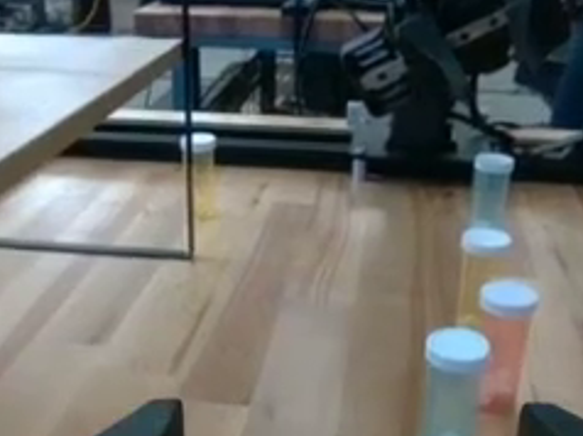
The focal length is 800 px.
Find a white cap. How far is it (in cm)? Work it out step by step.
Position in the image: (454, 346)
Opposite edges: (427, 351), (488, 351)
Apparent span = 488 − 427 = 61 px
Real span ≈ 2.5 cm
Depth = focal length × real span ÷ apparent span = 800 × 2.5 ÷ 61 = 32.8 cm
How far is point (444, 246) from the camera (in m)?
0.579
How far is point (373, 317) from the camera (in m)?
0.486
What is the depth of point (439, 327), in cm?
47.5
